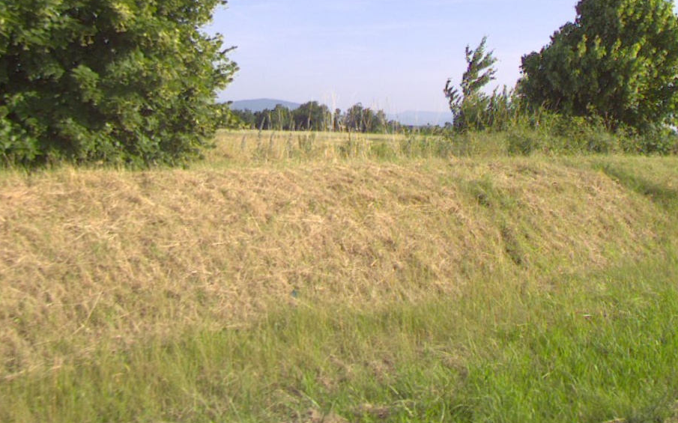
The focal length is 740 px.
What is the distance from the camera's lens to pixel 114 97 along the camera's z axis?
18.1 feet

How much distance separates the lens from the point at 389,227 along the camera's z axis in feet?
21.0

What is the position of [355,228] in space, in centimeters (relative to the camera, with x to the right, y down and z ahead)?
(12, 13, 614)

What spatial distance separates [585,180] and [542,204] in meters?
1.41

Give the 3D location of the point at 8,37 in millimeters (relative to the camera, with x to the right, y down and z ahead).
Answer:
(-2470, -1241, 5305)

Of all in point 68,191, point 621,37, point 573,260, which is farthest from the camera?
point 621,37

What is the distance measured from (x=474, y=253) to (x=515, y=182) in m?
1.93

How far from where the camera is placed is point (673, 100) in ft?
54.2

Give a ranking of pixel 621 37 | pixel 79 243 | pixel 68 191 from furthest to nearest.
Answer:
1. pixel 621 37
2. pixel 68 191
3. pixel 79 243

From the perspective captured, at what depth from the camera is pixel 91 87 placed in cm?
544

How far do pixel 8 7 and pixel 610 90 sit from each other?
47.2 ft

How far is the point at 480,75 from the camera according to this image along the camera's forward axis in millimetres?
48826

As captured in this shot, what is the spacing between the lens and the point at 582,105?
1824 cm

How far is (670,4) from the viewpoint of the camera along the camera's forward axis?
16364mm

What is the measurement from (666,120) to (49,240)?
15.3 metres

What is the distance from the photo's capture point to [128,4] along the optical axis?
17.1 feet

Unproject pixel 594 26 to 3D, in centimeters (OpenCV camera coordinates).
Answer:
(583, -411, 1725)

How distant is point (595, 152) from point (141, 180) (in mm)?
8791

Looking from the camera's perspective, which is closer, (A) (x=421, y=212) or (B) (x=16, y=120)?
(B) (x=16, y=120)

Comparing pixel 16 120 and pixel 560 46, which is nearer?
pixel 16 120

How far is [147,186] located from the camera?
5497mm

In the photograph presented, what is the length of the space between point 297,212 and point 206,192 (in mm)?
747

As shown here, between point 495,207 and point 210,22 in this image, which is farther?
point 495,207
